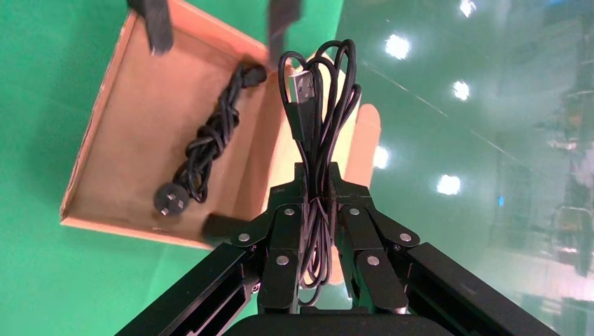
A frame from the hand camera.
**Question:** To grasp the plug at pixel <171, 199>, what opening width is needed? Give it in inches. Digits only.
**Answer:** 1.4

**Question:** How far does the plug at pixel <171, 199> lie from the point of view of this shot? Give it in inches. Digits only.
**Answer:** 13.0

